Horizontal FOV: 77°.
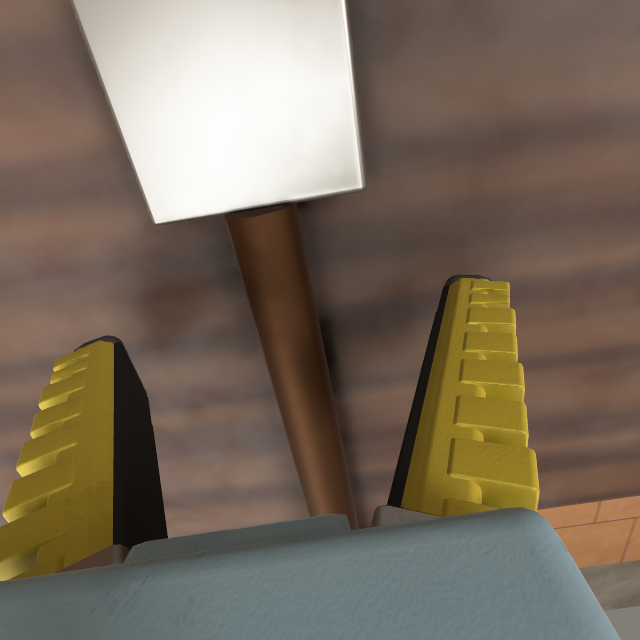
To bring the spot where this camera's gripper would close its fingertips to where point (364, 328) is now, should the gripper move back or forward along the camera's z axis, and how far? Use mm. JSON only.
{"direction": "forward", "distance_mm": 26}

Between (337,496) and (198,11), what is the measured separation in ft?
0.595

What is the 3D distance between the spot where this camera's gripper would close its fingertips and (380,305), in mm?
43

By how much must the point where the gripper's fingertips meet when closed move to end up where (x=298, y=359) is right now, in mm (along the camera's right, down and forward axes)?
(4, 7, 4)

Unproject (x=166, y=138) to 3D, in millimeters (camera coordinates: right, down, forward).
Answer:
(-44, -52, 116)

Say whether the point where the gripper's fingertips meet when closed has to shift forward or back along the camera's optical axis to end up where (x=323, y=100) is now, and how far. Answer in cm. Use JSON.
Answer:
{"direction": "back", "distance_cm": 3.0}

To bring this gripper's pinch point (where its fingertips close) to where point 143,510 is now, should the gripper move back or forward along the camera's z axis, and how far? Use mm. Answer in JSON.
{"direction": "back", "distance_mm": 57}

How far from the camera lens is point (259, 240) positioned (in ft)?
0.399

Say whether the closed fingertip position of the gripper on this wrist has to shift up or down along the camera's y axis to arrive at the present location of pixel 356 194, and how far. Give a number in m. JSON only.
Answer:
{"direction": "up", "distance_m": 0.051}

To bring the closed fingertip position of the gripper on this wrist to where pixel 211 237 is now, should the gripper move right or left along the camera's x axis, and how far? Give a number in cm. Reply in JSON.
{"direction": "left", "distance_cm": 2.8}

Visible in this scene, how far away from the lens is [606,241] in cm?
15.1

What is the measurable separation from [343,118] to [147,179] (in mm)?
61

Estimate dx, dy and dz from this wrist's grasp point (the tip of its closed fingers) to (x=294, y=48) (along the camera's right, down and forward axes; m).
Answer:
(0.005, -0.078, -0.036)

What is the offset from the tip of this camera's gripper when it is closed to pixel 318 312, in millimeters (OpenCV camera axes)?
(11, -10, 21)

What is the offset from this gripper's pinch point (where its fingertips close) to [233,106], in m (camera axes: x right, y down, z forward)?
(-0.013, -0.067, -0.029)

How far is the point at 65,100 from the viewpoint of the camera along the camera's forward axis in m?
0.123

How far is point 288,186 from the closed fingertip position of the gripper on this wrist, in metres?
0.051

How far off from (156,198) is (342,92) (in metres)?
0.064

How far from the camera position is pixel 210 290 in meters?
0.155

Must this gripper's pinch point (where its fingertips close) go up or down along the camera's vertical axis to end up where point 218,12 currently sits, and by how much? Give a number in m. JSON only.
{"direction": "up", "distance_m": 0.085}
